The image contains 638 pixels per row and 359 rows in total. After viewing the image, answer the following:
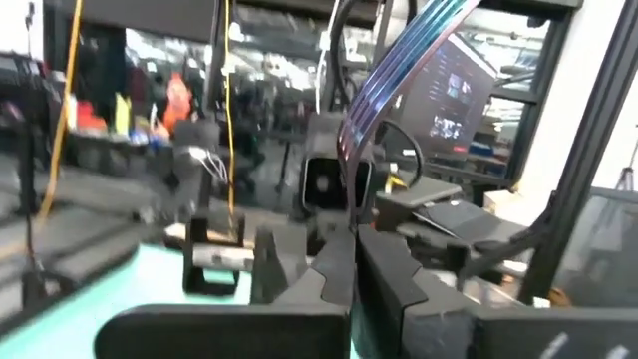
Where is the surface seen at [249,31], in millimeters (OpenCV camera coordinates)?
(-731, -1530, 3246)

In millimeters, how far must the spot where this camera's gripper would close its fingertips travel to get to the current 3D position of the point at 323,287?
46

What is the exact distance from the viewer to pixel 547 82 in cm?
300.1

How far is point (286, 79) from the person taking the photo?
3357 mm

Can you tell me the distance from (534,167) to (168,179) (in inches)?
128.81

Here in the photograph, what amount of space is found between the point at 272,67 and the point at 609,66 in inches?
124.87

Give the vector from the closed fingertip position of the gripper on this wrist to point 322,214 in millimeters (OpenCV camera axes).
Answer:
(-10, 4, 119)

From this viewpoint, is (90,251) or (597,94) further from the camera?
(90,251)

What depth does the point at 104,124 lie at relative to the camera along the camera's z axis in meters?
2.246

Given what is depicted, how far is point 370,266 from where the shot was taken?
8.1 cm

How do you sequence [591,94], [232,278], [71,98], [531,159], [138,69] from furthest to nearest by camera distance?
[138,69], [531,159], [71,98], [591,94], [232,278]

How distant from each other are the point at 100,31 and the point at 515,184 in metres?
4.419

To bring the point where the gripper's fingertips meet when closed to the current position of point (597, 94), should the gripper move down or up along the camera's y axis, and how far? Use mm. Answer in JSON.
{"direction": "up", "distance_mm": 155}

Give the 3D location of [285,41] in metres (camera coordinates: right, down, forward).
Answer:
(-0.370, -1.436, 3.267)

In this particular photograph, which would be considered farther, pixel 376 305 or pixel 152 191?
pixel 152 191

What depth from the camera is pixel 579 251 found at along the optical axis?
111.6 centimetres

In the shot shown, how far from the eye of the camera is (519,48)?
309.0 cm

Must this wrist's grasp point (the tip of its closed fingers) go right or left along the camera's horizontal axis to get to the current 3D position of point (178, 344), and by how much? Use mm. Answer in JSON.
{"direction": "left", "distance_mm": 26}

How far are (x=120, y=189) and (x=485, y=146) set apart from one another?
380.4 cm

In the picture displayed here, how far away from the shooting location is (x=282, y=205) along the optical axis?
3660 mm

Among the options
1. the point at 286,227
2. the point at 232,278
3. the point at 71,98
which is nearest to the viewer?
the point at 286,227

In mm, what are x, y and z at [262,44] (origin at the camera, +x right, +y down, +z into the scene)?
(-605, -1411, 3278)

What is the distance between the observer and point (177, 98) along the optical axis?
2391 mm

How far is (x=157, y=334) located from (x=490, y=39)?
3.751 metres

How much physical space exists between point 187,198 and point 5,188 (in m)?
1.635

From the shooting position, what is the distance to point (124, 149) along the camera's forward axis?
1916mm

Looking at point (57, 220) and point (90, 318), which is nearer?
point (90, 318)
